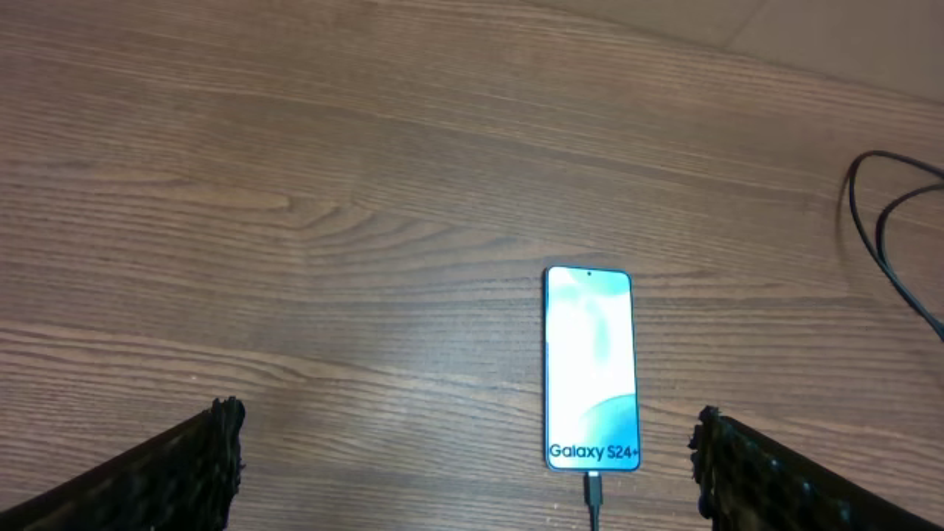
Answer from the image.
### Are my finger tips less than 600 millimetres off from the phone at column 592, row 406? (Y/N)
Y

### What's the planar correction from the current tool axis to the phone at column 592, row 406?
right by 92 millimetres; down by 186 millimetres

